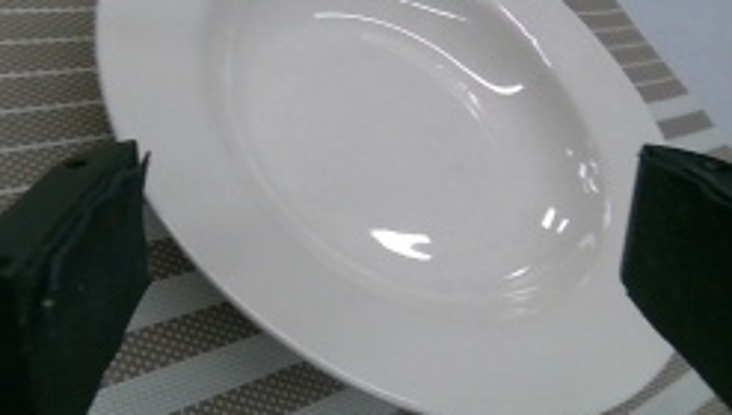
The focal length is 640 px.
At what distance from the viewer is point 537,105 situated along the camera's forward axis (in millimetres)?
261

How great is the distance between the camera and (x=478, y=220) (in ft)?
0.755

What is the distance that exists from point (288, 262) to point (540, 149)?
0.445 ft

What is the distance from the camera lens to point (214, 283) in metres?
0.138

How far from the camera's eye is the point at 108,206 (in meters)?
0.075

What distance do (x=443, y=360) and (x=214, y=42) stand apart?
4.45 inches

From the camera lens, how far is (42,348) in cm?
6.1

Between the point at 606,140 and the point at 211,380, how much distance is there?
17.2cm

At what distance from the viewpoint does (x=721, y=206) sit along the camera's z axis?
86mm

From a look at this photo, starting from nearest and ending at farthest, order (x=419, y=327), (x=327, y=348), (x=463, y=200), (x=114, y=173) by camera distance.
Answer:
(x=114, y=173)
(x=327, y=348)
(x=419, y=327)
(x=463, y=200)

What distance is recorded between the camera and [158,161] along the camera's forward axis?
14.8 cm

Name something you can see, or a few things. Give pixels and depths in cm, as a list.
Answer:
- white plate (389, 128): 23.3 cm

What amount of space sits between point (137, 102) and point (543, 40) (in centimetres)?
17.8

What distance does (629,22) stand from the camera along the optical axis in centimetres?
38.2

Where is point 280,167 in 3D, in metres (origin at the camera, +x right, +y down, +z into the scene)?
(-0.027, -0.013, 0.198)

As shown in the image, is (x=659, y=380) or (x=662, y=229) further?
(x=659, y=380)

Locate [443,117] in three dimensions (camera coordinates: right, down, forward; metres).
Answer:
(0.029, -0.035, 0.249)

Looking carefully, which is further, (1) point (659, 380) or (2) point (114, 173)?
(1) point (659, 380)
